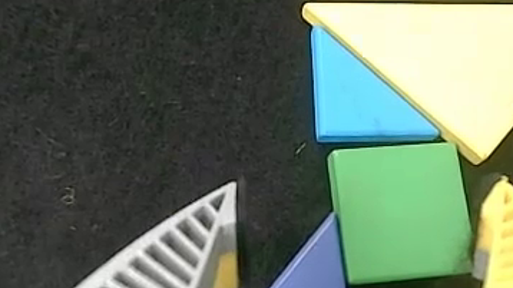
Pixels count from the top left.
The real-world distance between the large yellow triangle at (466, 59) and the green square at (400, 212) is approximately 5 centimeters.
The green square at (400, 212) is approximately 4 centimeters in width.
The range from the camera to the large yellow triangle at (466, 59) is 19 centimeters.
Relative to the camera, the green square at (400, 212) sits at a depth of 17 centimeters.
